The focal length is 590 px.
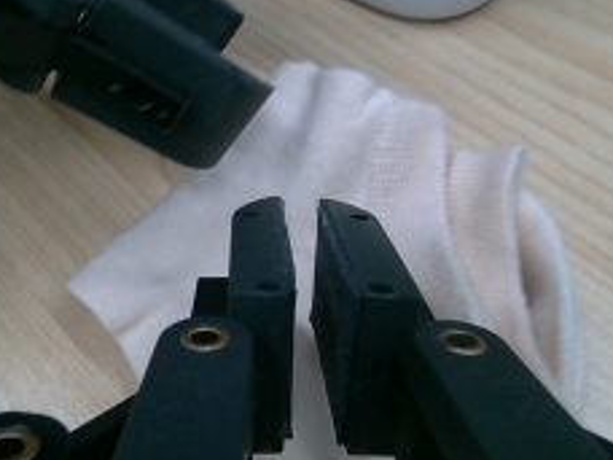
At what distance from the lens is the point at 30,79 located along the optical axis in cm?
9.8

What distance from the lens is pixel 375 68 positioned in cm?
18.7

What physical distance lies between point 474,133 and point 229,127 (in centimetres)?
8.3

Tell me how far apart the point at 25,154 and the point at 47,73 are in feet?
0.257

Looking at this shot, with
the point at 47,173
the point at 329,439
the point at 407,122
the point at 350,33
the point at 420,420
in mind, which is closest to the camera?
the point at 420,420

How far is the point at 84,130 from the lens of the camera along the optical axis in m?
0.174

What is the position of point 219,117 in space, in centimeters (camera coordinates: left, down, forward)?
(1.8, -2.3, 11.7)

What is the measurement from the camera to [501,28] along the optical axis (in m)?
0.198

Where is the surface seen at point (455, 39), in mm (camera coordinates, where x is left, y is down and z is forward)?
(-48, -62, 195)

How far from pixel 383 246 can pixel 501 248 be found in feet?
0.108

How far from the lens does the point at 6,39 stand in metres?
0.088

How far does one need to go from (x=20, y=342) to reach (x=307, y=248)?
7.7cm

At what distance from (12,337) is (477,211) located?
0.364ft

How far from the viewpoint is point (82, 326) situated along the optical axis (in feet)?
0.456

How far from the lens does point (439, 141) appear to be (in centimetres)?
12.5

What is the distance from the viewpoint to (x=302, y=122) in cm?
13.0

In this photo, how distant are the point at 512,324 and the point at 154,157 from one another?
11.0 cm

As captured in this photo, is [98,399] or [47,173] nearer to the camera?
[98,399]

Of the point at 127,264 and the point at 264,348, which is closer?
the point at 264,348

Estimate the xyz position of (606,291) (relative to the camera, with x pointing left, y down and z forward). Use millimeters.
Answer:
(-71, 15, 146)

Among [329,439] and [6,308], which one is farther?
[6,308]

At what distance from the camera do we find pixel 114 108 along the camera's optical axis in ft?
0.362

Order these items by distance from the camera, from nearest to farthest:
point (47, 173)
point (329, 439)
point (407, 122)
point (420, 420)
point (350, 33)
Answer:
point (420, 420) → point (329, 439) → point (407, 122) → point (47, 173) → point (350, 33)
